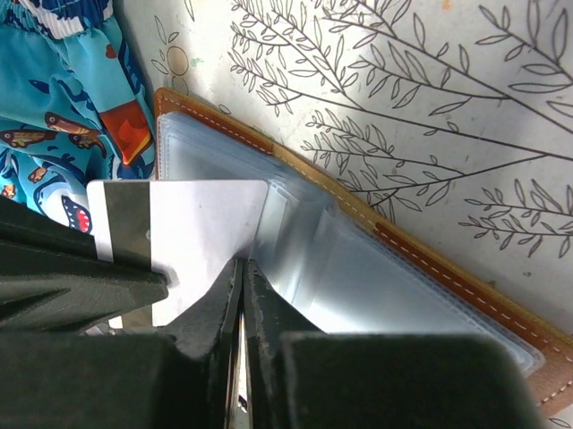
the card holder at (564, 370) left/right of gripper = Right
